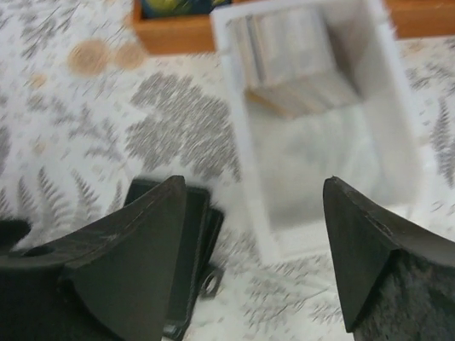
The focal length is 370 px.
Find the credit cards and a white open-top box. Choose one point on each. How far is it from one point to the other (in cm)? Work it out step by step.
Credit cards: at (290, 60), depth ≈ 24.6 cm
White open-top box: at (389, 115), depth ≈ 26.1 cm
Offset in the image plane ≈ 8.1 cm
Depth offset = 26.1 − 24.6 = 1.5 cm
Distance = √(offset in the image plane² + depth offset²) = √(8.1² + 1.5²) = 8.2 cm
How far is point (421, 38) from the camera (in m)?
0.334
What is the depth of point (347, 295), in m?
0.112
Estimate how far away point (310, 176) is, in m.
0.305
